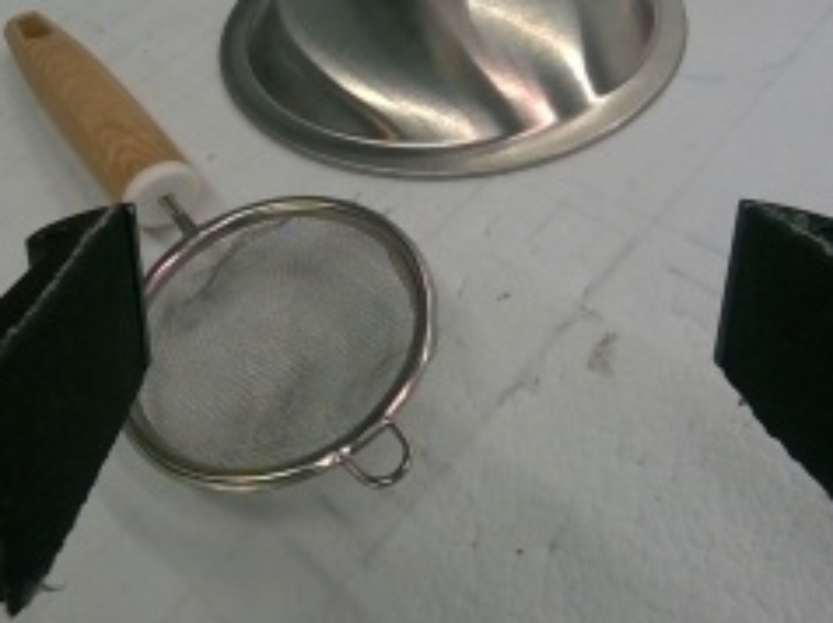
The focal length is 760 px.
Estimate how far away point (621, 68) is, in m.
0.211
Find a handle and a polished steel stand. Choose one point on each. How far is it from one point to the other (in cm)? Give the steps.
Handle: at (127, 155), depth ≈ 19.0 cm
Polished steel stand: at (453, 40), depth ≈ 22.2 cm
Offset across the image ≈ 9.3 cm
Depth offset = 22.2 - 19.0 = 3.2 cm
Total distance = √(offset across the image² + depth offset²) = √(9.3² + 3.2²) = 9.8 cm
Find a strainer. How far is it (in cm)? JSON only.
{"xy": [288, 285], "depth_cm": 18.1}
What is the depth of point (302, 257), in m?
0.186
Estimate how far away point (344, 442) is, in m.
0.138
